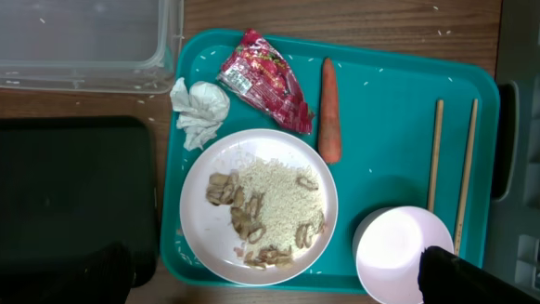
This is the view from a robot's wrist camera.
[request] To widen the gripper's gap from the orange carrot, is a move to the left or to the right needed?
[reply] left
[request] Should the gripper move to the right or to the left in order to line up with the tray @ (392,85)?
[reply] right
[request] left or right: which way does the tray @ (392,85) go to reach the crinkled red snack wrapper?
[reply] left
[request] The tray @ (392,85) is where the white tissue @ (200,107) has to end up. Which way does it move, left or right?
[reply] right
